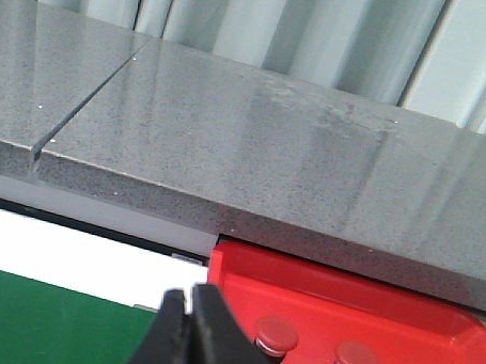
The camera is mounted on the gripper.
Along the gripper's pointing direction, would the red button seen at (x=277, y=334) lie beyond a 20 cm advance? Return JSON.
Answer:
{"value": true}
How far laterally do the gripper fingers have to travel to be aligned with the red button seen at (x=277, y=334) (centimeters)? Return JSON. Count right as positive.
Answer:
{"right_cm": 6.9}
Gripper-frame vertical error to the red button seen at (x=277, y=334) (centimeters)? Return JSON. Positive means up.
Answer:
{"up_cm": -19.8}
